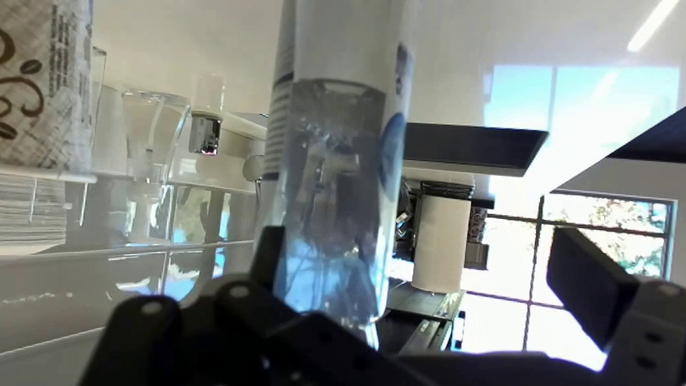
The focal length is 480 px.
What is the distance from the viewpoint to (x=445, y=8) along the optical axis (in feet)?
0.86

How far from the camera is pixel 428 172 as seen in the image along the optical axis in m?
1.21

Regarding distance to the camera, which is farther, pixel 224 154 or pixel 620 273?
pixel 224 154

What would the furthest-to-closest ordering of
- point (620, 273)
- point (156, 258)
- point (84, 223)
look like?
point (156, 258)
point (84, 223)
point (620, 273)

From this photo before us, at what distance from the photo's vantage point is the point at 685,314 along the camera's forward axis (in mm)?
110

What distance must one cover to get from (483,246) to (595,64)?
6.460 ft

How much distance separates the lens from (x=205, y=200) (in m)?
0.82

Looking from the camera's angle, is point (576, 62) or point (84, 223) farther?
point (84, 223)

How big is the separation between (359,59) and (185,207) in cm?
65.9

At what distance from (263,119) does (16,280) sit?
0.37 meters

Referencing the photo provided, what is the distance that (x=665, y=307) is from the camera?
11.2 centimetres

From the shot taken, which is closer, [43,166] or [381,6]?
[381,6]

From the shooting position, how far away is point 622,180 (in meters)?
4.46

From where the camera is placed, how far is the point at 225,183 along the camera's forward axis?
2.827ft

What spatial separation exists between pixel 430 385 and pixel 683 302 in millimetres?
75

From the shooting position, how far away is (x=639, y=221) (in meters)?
4.46

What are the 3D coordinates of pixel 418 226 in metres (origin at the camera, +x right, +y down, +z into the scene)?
(0.226, 0.101, 1.477)

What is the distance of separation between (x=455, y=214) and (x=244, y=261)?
0.71m

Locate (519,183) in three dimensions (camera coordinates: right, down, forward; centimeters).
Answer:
(42.7, -2.3, 119.5)

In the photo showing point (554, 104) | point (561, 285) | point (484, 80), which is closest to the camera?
point (561, 285)

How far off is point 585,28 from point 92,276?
0.59 m

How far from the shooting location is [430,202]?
4.763ft

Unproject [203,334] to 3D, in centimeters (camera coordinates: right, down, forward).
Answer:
(-3.2, 3.2, 10.9)
